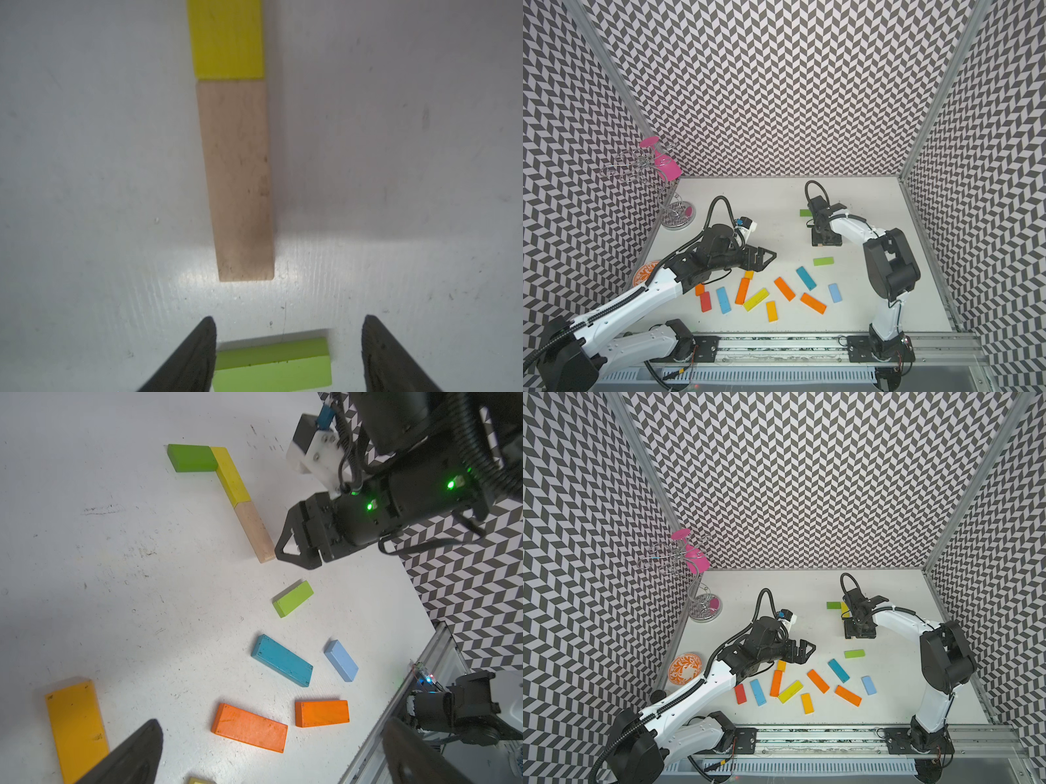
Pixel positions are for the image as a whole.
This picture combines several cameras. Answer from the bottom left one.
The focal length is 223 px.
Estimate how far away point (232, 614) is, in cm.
29.4
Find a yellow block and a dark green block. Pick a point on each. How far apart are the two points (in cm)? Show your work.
Yellow block: at (231, 476), depth ≈ 34.4 cm
Dark green block: at (192, 458), depth ≈ 31.3 cm
Offset across the image ≈ 5.1 cm
Depth offset = 34.4 - 31.3 = 3.1 cm
Straight-line distance = sqrt(offset across the image^2 + depth offset^2) = sqrt(5.1^2 + 3.1^2) = 6.0 cm
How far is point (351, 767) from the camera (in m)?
0.324
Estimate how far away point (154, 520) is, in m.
0.274
